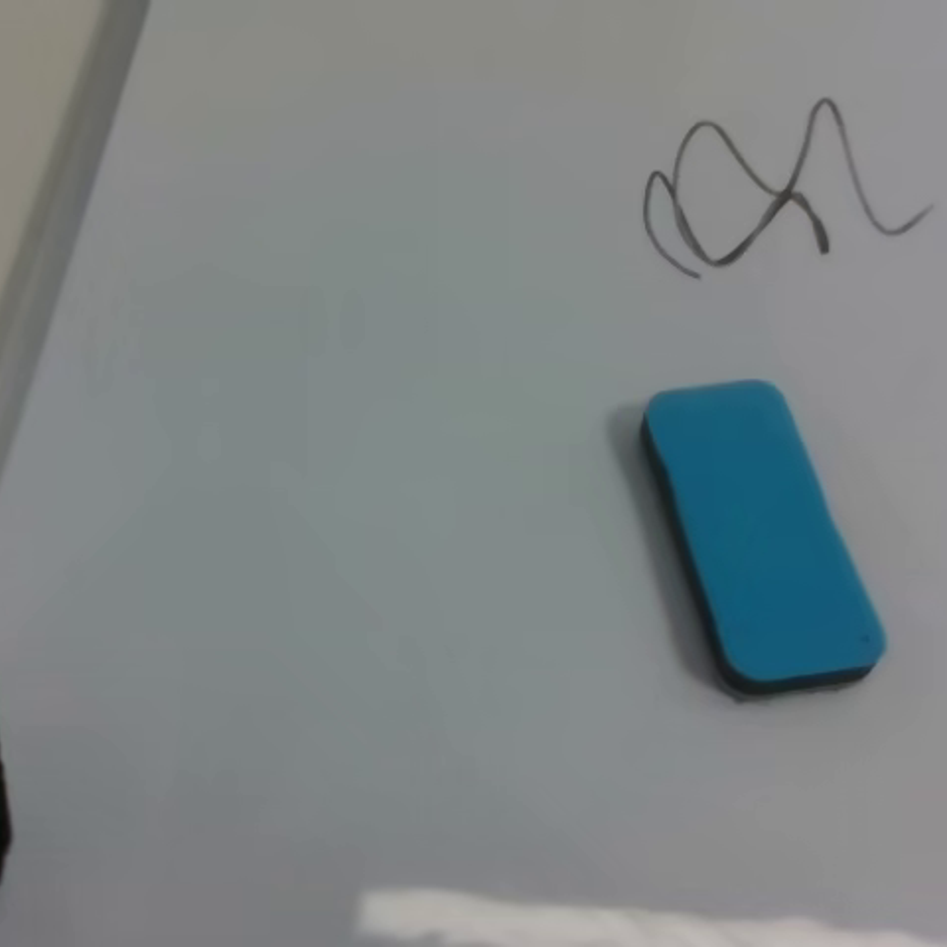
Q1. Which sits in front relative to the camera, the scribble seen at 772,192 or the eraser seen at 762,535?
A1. the eraser

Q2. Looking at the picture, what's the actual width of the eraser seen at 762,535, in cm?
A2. 4.5cm

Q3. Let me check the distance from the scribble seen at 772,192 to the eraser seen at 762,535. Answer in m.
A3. 0.145m

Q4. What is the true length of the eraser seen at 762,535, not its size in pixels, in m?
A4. 0.095m

